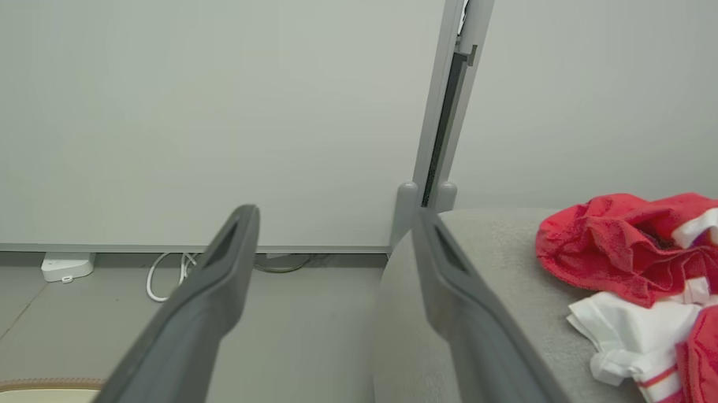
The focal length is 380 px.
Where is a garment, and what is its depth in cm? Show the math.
Pixel: (626, 245)
Endpoints: (655, 202), (656, 301)
Size in the image = √((656 − 655)² + (301 − 202)²) = 99 px
True size ≈ 7.9 cm
Distance from the camera = focal length × true size ÷ size in the image = 380 × 7.9 ÷ 99 = 30.3 cm
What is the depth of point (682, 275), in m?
0.286
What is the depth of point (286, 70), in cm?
62.7
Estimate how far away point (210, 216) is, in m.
0.768
